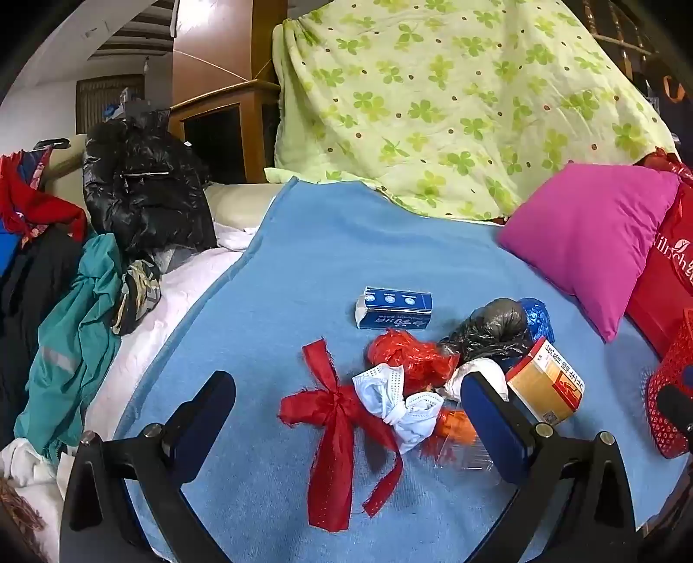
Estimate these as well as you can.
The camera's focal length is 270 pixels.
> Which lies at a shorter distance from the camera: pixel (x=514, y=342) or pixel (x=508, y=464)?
pixel (x=508, y=464)
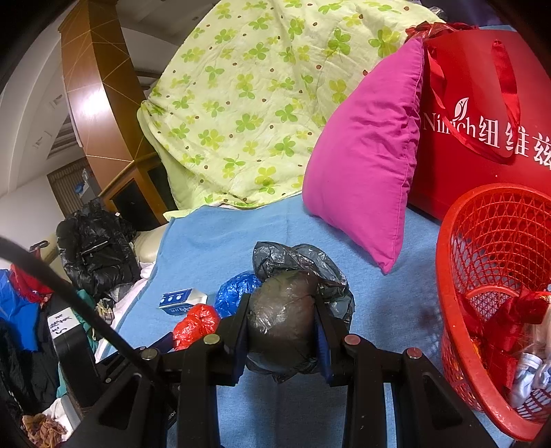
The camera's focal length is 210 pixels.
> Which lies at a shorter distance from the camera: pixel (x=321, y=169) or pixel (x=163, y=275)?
pixel (x=321, y=169)
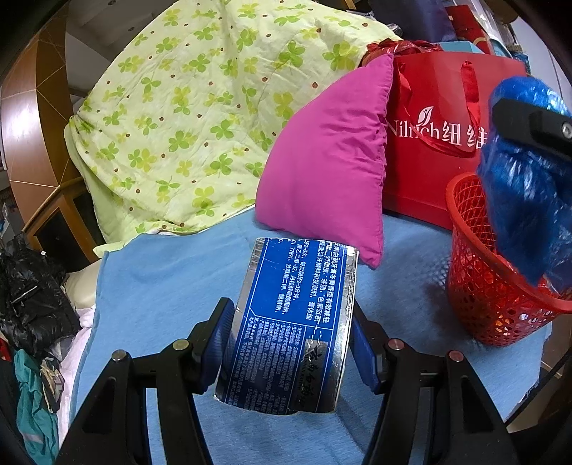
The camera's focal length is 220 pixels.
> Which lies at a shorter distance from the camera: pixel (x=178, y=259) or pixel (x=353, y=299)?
pixel (x=353, y=299)
